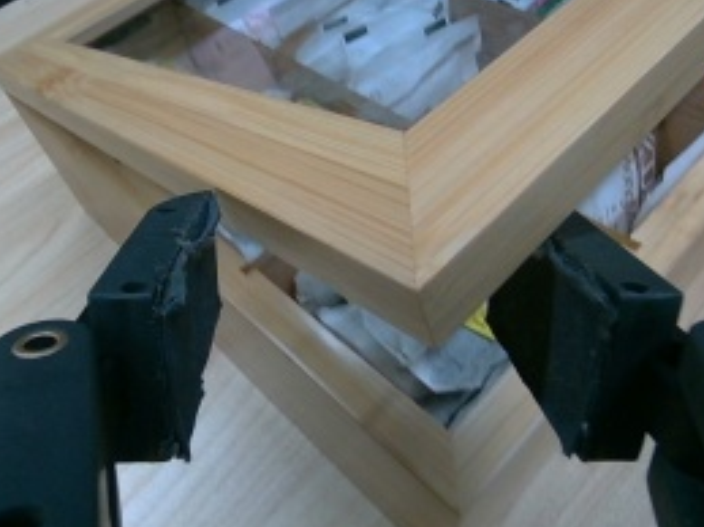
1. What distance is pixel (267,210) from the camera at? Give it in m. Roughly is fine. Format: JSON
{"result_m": 0.10}
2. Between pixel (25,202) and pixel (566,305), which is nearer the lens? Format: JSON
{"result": "pixel (566,305)"}
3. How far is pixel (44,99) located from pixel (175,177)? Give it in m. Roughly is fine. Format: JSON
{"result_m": 0.09}
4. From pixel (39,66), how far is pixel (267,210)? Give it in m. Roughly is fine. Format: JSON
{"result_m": 0.15}
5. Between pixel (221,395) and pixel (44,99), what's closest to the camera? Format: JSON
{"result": "pixel (44,99)"}
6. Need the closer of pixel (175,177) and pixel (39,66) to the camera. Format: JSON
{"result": "pixel (175,177)"}
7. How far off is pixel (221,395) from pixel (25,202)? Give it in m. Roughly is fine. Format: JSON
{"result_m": 0.16}
